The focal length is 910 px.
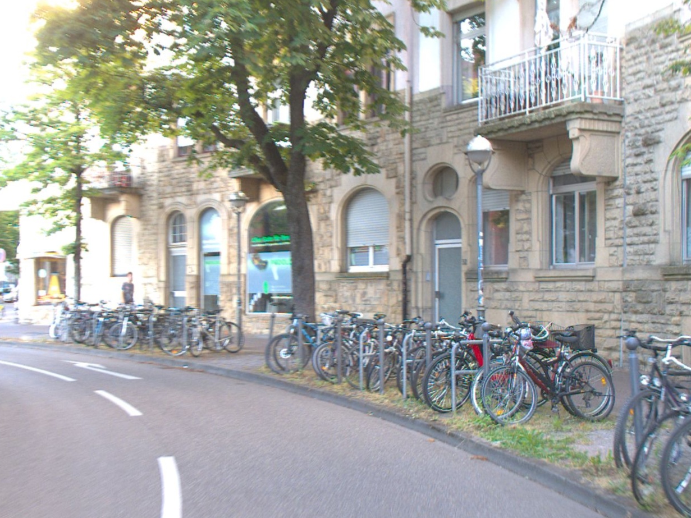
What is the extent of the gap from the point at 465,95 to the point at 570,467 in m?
14.0

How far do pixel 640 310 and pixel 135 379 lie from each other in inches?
341

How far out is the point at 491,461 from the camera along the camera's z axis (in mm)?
8657

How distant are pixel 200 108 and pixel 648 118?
9.87 m

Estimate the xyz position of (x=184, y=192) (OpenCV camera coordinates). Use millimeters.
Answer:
(-5113, -2010, 28530)

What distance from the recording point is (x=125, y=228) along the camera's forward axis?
3071 cm

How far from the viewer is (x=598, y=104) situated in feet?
52.3

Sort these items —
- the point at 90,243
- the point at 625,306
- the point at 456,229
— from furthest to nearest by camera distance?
the point at 90,243, the point at 456,229, the point at 625,306

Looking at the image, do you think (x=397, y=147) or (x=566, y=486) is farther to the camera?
(x=397, y=147)

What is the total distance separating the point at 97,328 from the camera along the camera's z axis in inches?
906

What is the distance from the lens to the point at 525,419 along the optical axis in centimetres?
997

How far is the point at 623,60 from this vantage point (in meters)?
16.1

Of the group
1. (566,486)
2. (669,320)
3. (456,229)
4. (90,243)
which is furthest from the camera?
(90,243)

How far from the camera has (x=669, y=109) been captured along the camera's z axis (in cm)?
1478

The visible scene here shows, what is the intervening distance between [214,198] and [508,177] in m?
12.0

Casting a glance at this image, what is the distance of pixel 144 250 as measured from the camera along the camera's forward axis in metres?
29.8

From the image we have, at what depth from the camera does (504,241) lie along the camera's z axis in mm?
19933

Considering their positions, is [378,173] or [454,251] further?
[454,251]

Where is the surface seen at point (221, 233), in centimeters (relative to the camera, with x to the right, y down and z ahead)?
(-380, -74, 2758)

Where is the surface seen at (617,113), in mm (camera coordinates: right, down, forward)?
(4673, -2388, 16044)

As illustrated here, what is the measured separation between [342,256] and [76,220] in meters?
8.61

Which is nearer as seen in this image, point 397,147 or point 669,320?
point 669,320

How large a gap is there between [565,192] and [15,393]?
1073 cm
